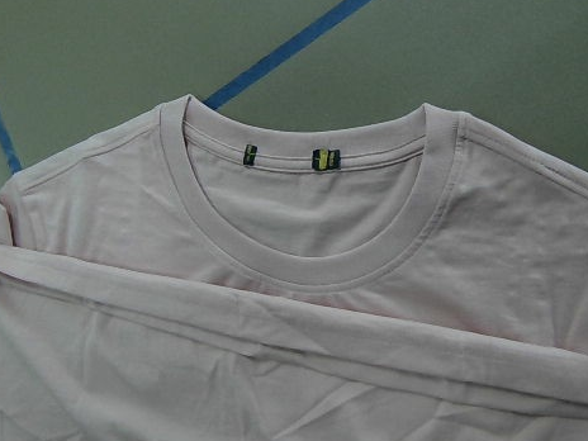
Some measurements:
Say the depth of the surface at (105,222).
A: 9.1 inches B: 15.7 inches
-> B
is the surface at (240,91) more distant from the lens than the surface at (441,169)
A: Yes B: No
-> A
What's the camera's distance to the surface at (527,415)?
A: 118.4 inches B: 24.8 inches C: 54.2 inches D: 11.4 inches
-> D
